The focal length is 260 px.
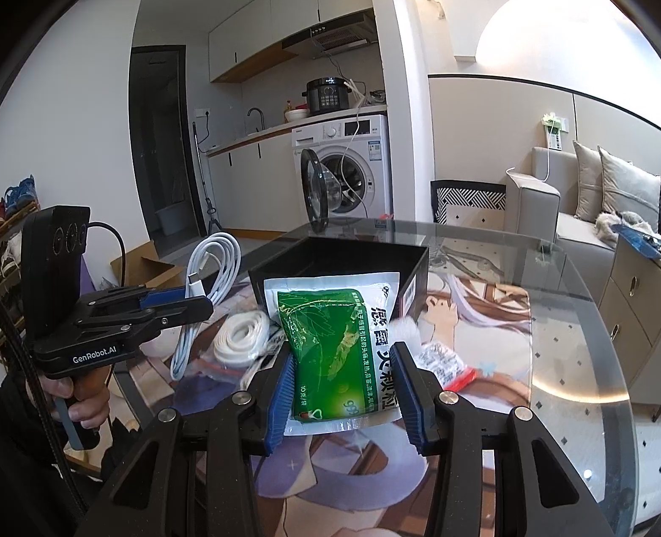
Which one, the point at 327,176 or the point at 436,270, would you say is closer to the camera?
the point at 436,270

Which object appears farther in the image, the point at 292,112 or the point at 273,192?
the point at 273,192

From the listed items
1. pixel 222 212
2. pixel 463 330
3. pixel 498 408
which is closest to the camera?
pixel 498 408

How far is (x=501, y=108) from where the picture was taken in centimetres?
116.0

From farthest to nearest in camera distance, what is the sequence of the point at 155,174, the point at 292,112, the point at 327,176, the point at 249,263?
1. the point at 155,174
2. the point at 292,112
3. the point at 327,176
4. the point at 249,263

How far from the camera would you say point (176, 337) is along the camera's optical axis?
1.008ft

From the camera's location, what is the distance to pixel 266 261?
309 mm

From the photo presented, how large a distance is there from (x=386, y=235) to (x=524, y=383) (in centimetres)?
47.6

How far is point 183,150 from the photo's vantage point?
6.683 ft

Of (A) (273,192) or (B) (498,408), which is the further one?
(A) (273,192)

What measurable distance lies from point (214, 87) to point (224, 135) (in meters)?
0.578

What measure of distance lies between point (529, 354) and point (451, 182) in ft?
5.423

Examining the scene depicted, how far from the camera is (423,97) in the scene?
1268 mm

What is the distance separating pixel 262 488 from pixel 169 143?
3.182 m

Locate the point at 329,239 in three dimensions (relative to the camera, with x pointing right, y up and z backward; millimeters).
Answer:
(-2, 40, -357)

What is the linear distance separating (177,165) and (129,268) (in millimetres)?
1888

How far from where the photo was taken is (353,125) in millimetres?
1250

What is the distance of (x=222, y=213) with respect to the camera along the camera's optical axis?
2.369 meters

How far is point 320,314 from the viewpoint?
117 millimetres

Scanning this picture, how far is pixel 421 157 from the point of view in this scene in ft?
4.311

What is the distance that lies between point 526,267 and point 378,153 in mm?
1023

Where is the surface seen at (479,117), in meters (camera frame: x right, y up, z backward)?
(0.950, 1.012, -1.280)

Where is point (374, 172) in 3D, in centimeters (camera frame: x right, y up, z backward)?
(22.9, 51.8, -131.8)
